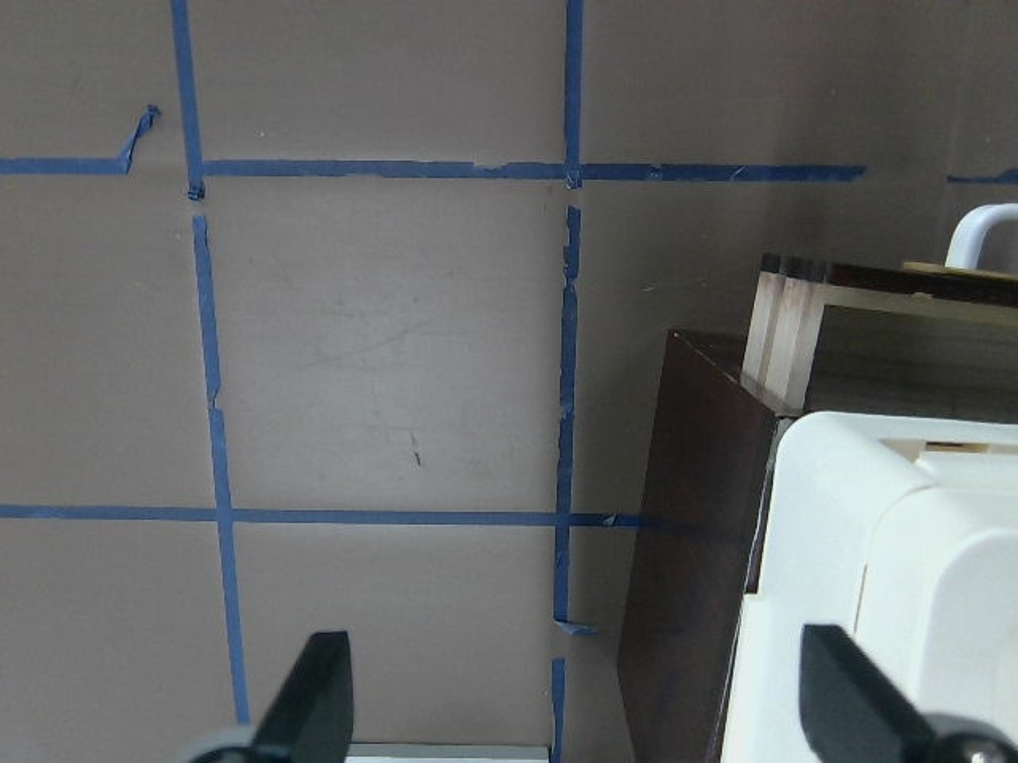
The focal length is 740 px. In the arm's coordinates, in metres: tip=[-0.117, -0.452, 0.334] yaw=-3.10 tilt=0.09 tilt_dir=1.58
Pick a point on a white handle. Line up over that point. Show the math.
White handle: pixel (971, 234)
Spot straight below the gripper: (536, 369)
Offset right in the picture: about 0.255 m
Offset up in the picture: about 0.084 m
Picture right, in the arm's axes = (cos(yaw), sin(yaw)) = (cos(-3.10), sin(-3.10)) = (-0.999, -0.042)
Picture up, in the arm's axes = (-sin(yaw), cos(yaw)) = (0.042, -0.999)
Move = offset right * picture right + offset up * picture up = 0.255 * (-0.999, -0.042) + 0.084 * (0.042, -0.999) = (-0.251, -0.095) m
Goal = tip + move = (-0.117, -0.452) + (-0.251, -0.095) = (-0.368, -0.547) m
Distance to move = sqrt((-0.251)^2 + (-0.095)^2) = 0.268 m
Lined up to begin with (within 0.02 m)? 0.268 >= 0.02, so no
